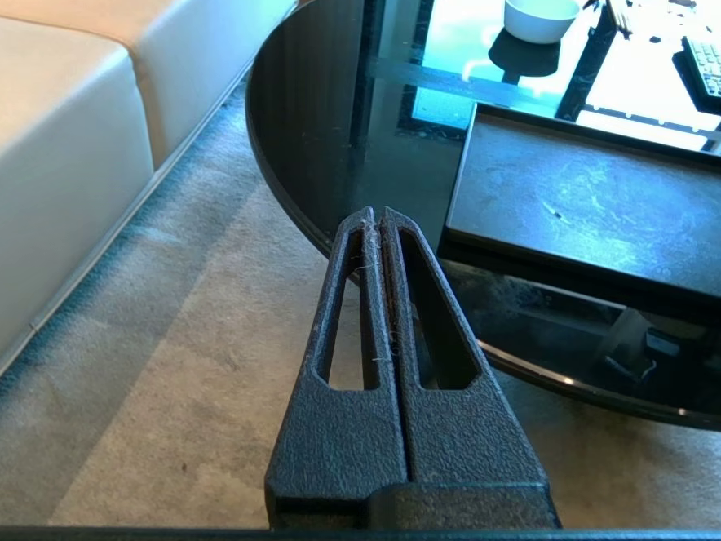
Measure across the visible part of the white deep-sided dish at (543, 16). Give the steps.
Physical size ≈ 10.2 cm
Edges: (505, 10), (572, 21)
Size in pixels = √((572 − 505)² + (21 − 10)²) = 68 px
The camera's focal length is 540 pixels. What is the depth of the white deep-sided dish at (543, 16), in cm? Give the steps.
Distance = focal length × physical size ÷ size in pixels = 540 × 10.2 ÷ 68 = 81.0 cm
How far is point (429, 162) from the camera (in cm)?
60.8
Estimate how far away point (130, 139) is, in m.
0.909
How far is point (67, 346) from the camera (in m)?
0.922
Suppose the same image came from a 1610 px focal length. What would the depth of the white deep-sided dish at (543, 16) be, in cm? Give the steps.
Distance = focal length × physical size ÷ size in pixels = 1610 × 10.2 ÷ 68 = 241.5 cm
